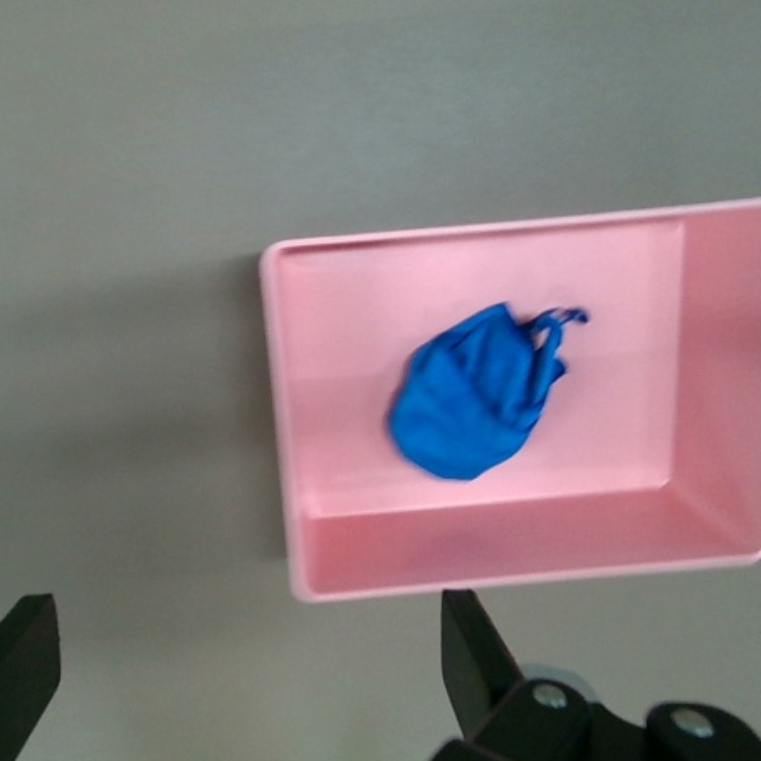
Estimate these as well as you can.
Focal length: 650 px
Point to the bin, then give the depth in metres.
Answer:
(x=284, y=417), 0.421 m
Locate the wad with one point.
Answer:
(x=474, y=390)
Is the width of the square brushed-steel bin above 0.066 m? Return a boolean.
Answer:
not found
